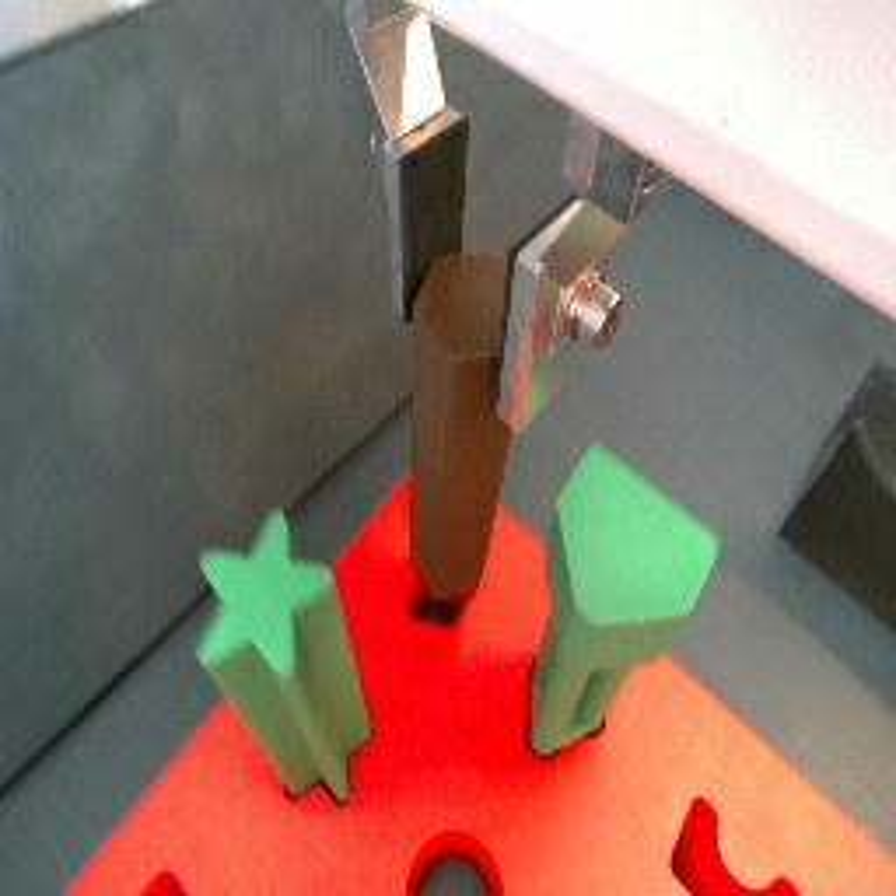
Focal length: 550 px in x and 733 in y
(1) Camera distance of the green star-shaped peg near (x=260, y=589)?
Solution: Approx. 14.1 cm
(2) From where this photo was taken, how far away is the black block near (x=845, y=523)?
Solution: Approx. 28.7 cm
